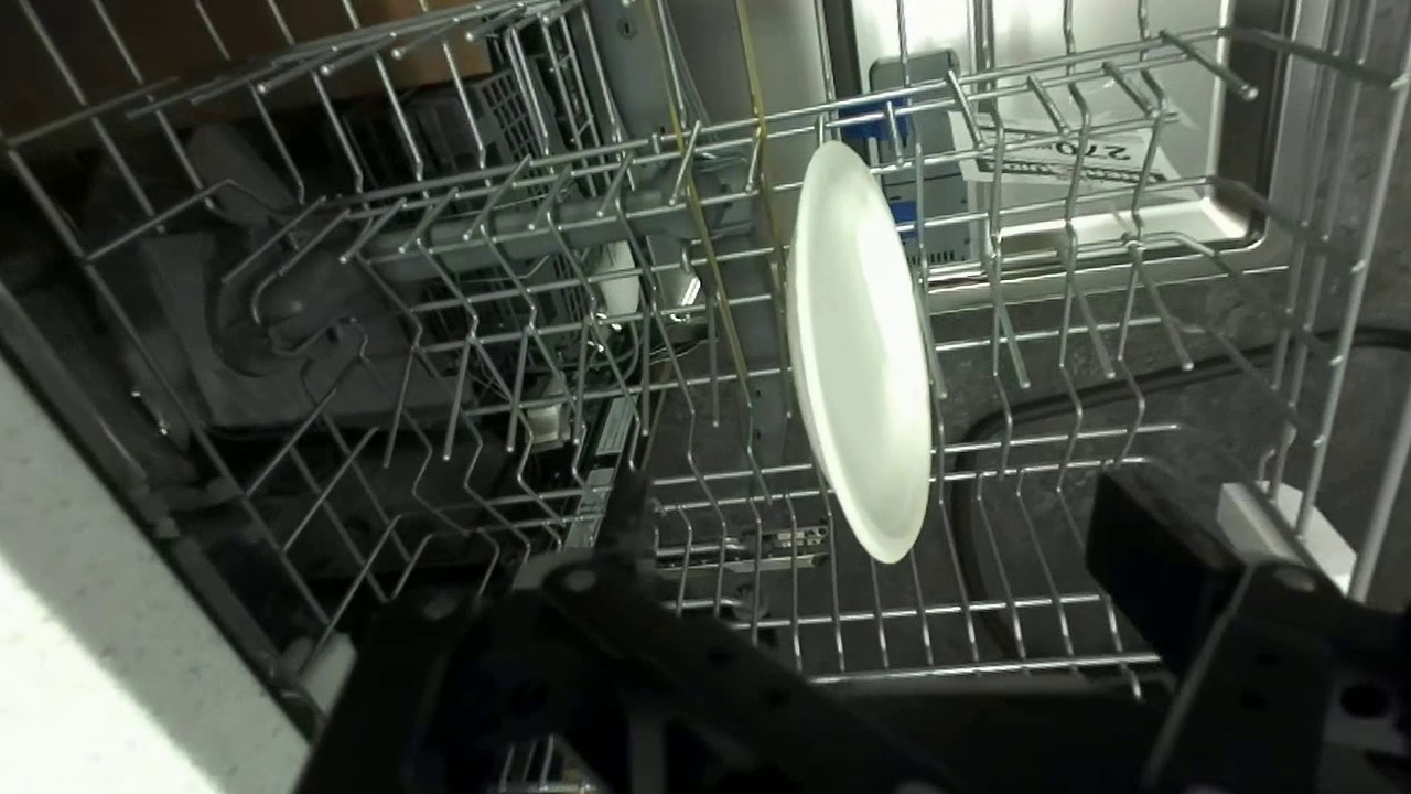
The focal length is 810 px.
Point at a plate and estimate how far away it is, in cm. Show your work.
Location: (859, 354)
Opposite edges: (833, 141), (882, 562)
Apparent size = √((882 − 833)² + (562 − 141)²) = 424 px
Real size ≈ 18.0 cm
Distance from the camera = focal length × real size ÷ apparent size = 810 × 18.0 ÷ 424 = 34.4 cm
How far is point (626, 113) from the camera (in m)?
0.422
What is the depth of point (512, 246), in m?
0.431
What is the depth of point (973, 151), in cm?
38.4
